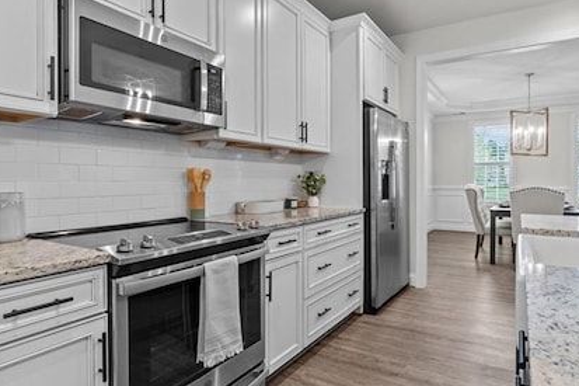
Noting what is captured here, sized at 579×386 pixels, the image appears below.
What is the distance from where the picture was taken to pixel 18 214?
5.29 ft

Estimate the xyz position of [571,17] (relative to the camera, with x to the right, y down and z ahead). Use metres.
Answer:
(2.47, -1.53, 3.00)

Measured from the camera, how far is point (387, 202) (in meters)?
3.35

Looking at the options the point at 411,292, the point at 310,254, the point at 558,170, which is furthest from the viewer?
the point at 558,170

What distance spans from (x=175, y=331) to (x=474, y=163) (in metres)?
7.35

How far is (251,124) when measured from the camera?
2.43m

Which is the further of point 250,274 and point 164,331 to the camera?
point 250,274

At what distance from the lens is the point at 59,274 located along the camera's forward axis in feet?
4.14

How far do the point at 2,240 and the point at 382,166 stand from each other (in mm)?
2567

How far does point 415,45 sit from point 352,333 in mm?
2912

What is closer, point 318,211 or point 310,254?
point 310,254

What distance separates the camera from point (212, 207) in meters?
2.60

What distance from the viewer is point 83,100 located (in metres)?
1.55

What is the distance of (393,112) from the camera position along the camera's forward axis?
376cm

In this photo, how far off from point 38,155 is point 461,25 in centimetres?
365

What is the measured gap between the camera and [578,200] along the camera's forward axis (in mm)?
6341

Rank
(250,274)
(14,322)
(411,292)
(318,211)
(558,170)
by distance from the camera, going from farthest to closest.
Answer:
(558,170), (411,292), (318,211), (250,274), (14,322)

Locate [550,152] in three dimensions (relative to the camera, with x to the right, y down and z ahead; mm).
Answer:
(4865, -758, 6564)

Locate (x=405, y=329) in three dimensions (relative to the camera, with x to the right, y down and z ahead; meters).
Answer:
(0.91, 1.04, 2.90)

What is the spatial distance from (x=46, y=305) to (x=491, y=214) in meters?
4.93

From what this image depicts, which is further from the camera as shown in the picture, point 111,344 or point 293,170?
point 293,170

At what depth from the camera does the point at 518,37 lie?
3.25 m

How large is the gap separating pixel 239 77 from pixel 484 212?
183 inches
